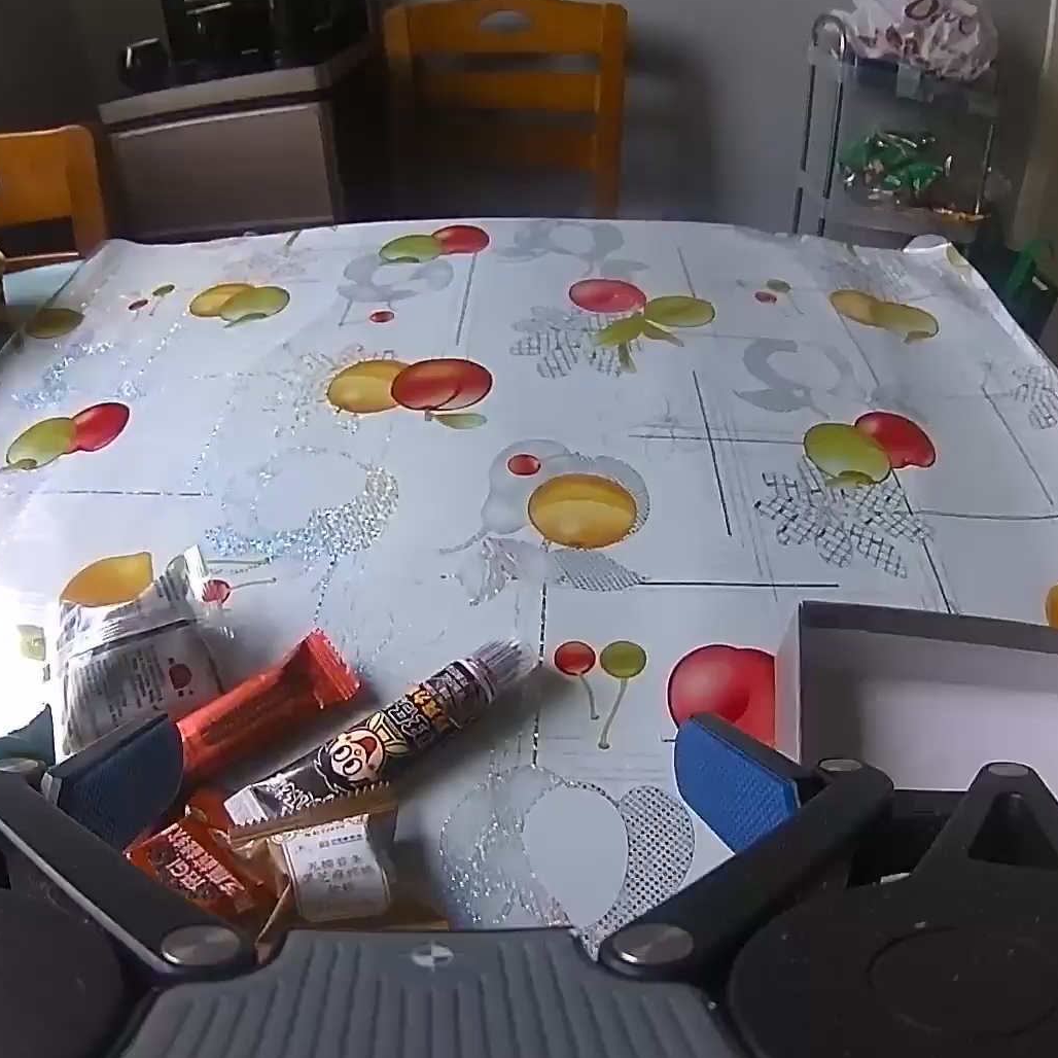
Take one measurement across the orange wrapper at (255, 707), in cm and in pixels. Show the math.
Real size ≈ 2.5 cm
Opposite edges: (240, 684), (275, 737)
Size in pixels = sqrt((275 - 240)^2 + (737 - 684)^2) = 64 px
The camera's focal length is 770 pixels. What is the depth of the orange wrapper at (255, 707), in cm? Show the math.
Distance from the camera = focal length * real size / size in pixels = 770 * 2.5 / 64 = 30.1 cm
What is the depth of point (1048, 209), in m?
1.261
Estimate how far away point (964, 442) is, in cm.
38.4
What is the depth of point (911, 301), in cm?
50.3
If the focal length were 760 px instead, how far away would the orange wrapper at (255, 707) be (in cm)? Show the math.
Distance from the camera = focal length * real size / size in pixels = 760 * 2.5 / 64 = 29.7 cm
